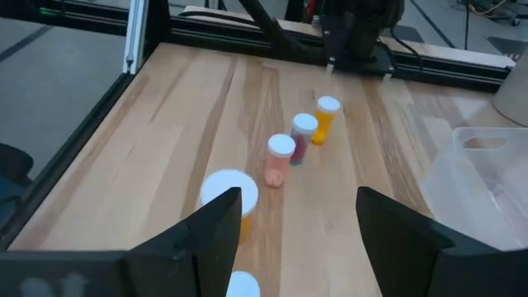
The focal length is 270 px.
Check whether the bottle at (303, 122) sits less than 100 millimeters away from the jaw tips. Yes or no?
No.
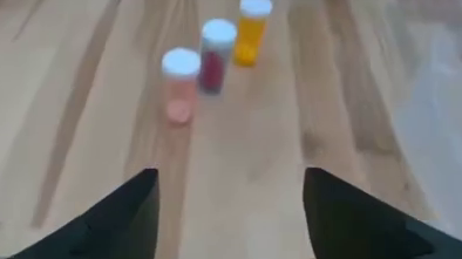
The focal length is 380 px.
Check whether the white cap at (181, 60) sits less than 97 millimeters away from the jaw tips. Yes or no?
No.
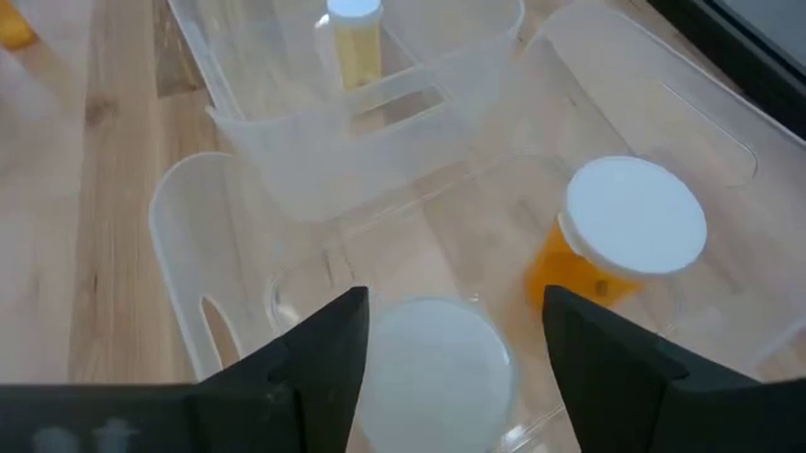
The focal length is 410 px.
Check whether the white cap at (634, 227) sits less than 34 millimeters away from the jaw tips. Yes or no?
No.
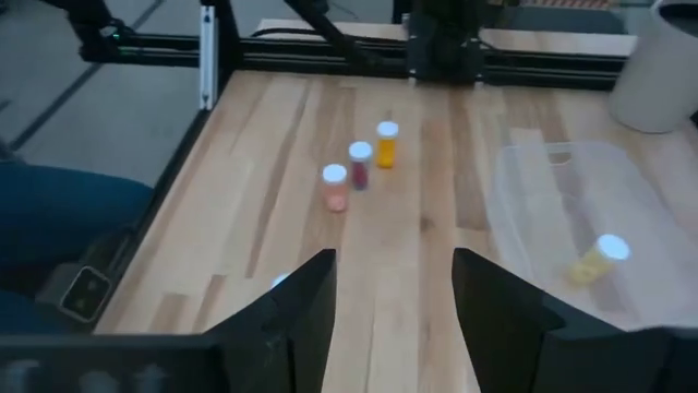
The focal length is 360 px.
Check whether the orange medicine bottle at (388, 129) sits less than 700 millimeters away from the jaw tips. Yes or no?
Yes.
